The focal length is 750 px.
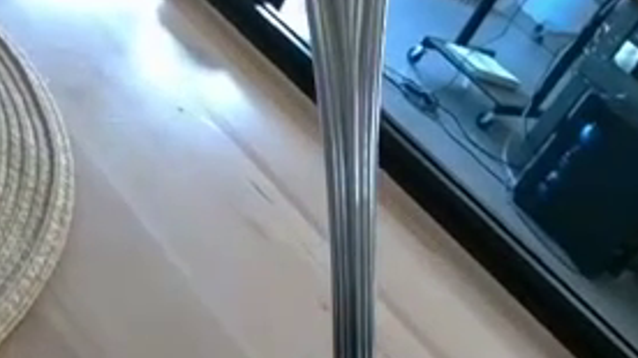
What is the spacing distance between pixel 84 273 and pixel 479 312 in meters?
0.195

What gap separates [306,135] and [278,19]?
0.112 metres

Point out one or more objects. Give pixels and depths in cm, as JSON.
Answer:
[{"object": "metal utensil", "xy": [343, 130], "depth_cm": 10.1}]

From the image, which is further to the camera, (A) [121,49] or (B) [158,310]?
(A) [121,49]

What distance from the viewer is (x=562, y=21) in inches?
154.13

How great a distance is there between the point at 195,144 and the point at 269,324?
0.115 meters

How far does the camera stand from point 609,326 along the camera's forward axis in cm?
37.9

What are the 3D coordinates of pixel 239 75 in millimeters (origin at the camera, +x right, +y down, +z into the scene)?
(-47, -60, 449)

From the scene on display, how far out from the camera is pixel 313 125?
443 mm

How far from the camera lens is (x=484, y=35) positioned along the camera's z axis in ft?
13.264

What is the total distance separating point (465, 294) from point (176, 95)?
17.7 centimetres

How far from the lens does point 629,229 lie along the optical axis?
108.52 inches

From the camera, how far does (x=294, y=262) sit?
1.046 feet

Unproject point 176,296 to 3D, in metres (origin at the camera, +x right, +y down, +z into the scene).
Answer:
(-0.051, 0.042, 0.264)

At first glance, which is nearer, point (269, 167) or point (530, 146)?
point (269, 167)

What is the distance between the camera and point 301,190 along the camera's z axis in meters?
0.374

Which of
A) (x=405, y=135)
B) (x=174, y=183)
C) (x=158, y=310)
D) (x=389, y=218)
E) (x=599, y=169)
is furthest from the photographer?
(x=599, y=169)

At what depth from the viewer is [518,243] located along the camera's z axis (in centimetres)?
40.5
